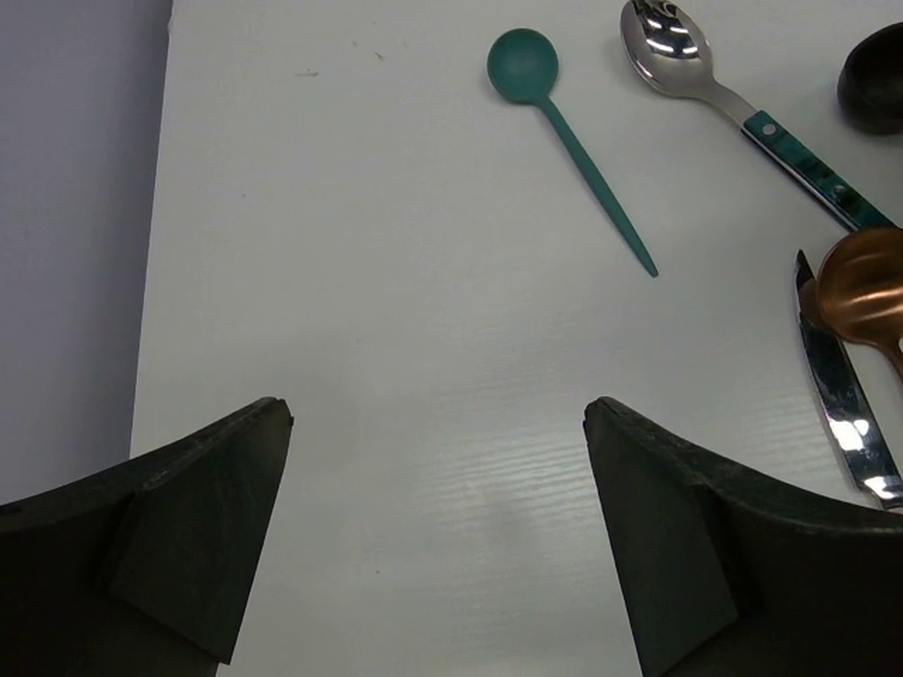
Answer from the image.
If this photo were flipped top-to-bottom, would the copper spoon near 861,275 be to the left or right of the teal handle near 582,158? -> right
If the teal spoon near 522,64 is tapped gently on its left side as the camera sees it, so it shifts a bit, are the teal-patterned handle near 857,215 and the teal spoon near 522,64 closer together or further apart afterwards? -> closer together
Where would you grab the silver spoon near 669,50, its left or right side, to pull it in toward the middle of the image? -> left
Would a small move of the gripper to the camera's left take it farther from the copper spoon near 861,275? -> yes
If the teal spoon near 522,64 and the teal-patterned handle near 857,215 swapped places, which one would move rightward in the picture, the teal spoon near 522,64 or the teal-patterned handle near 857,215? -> the teal spoon
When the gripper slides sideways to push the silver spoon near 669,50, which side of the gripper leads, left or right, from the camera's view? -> right
